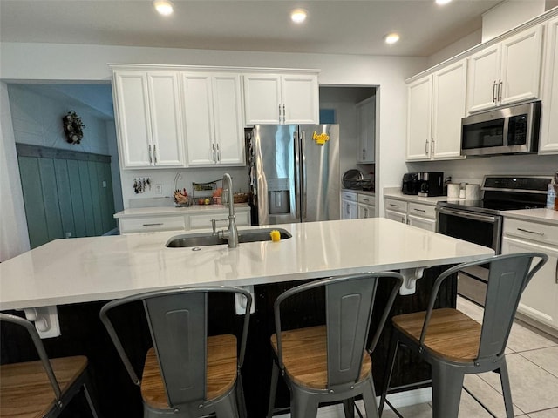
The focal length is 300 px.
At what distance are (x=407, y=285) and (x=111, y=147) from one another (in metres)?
7.53

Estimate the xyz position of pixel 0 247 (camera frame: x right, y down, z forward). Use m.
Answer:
(-2.96, 0.41, 3.16)

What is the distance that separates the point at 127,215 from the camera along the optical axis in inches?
122

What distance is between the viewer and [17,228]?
336 cm

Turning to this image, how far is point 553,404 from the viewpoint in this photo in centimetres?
161

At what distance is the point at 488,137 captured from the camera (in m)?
2.81

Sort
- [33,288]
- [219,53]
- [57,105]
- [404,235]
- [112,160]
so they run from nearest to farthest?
[33,288]
[404,235]
[219,53]
[57,105]
[112,160]

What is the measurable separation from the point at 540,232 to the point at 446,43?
2634 mm

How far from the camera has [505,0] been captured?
270 cm

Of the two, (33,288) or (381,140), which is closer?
(33,288)

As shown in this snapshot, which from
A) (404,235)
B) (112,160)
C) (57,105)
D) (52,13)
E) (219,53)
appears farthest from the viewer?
(112,160)

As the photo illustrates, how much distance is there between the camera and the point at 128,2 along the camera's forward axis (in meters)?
2.53

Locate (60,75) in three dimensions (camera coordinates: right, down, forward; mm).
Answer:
(-2399, -1470, 3271)

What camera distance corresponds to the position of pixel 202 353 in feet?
2.92

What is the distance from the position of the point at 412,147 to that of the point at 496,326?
130 inches

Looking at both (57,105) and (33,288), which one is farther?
(57,105)

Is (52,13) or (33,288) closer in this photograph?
(33,288)

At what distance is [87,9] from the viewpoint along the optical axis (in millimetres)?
2594

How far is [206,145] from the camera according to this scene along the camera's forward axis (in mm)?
3453

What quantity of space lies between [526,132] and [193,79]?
3.23m

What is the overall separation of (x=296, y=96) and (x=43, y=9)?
2483mm

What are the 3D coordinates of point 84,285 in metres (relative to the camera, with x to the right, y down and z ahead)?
(-0.71, 0.28, 1.08)

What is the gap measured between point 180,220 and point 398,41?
3250 millimetres
